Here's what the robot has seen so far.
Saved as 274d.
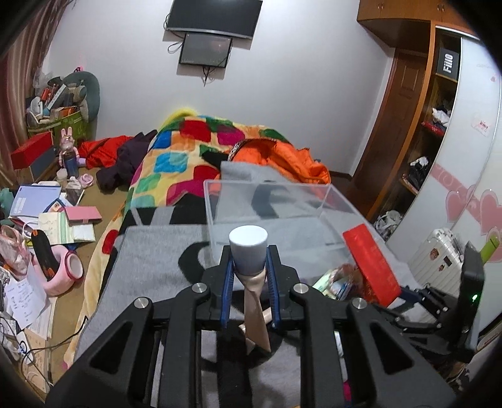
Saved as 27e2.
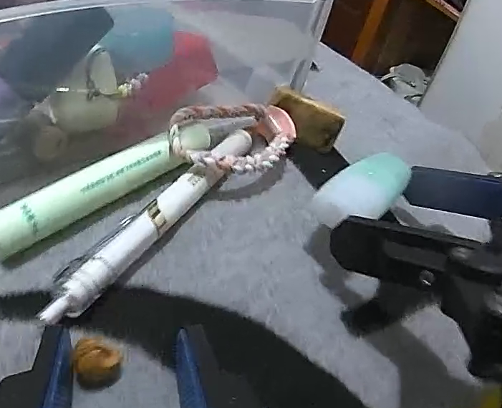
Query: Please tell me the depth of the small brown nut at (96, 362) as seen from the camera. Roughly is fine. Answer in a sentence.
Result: The z-distance from the camera to the small brown nut at (96, 362) is 0.11 metres.
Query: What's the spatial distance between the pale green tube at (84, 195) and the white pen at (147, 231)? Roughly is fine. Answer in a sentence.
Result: A string stretched from the pale green tube at (84, 195) to the white pen at (147, 231) would measure 0.03 metres.
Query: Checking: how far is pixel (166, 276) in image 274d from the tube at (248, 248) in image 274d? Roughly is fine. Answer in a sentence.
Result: Pixel (166, 276) in image 274d and the tube at (248, 248) in image 274d are 0.18 metres apart.
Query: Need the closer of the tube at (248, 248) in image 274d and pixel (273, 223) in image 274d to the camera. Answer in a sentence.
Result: Depth-wise, of the tube at (248, 248) in image 274d and pixel (273, 223) in image 274d, the nearer is the tube at (248, 248) in image 274d.
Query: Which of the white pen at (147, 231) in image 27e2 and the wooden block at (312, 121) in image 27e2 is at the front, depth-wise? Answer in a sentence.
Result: In the depth comparison of the white pen at (147, 231) in image 27e2 and the wooden block at (312, 121) in image 27e2, the closer one is the white pen.
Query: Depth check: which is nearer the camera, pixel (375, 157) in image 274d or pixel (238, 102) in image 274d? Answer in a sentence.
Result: Between pixel (238, 102) in image 274d and pixel (375, 157) in image 274d, the nearer to the camera turns out to be pixel (238, 102) in image 274d.
